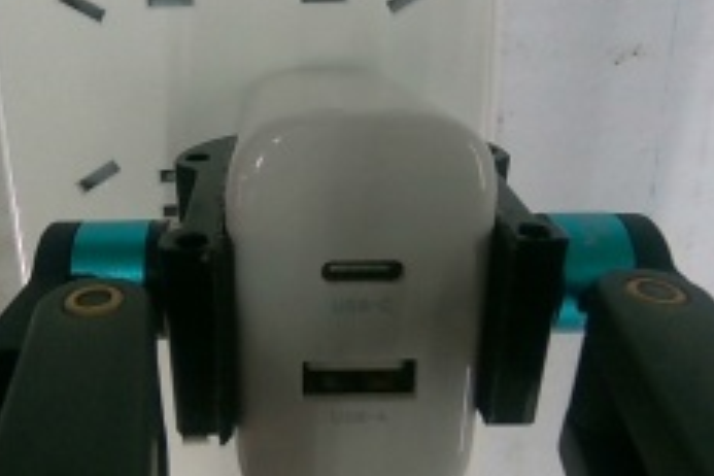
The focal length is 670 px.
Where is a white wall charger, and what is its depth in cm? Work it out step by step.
Location: (360, 177)
Edge pixels: (237, 281), (480, 305)
Apparent size = √((480 − 237)² + (305 − 281)²) = 244 px
Physical size ≈ 3.3 cm
Depth = focal length × physical size ÷ apparent size = 670 × 3.3 ÷ 244 = 9.1 cm
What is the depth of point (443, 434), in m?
0.097
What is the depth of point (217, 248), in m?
0.085
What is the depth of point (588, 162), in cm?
15.0
